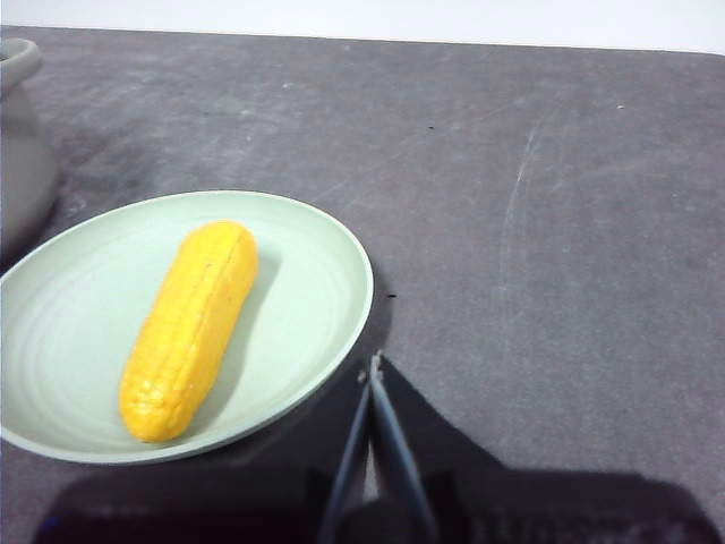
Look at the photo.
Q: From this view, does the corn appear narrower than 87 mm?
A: yep
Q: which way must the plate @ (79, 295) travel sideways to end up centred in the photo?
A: right
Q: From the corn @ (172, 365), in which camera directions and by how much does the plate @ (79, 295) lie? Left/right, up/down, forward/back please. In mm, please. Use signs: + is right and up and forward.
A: [-84, 26, 80]
